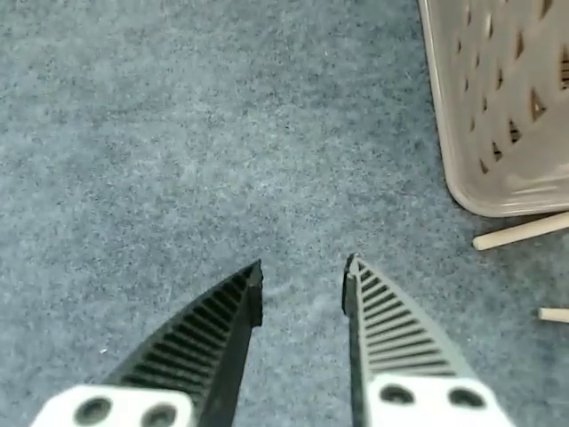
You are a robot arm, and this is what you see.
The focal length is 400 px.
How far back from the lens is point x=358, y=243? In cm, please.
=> Around 17.4 centimetres.
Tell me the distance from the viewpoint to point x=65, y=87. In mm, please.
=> Around 221 millimetres.
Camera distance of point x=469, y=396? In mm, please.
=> Around 77 millimetres.
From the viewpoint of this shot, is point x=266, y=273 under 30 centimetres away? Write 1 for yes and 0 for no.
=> 1
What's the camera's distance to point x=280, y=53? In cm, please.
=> Around 20.0 centimetres.
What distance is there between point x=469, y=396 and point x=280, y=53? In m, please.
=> Around 0.172 metres.
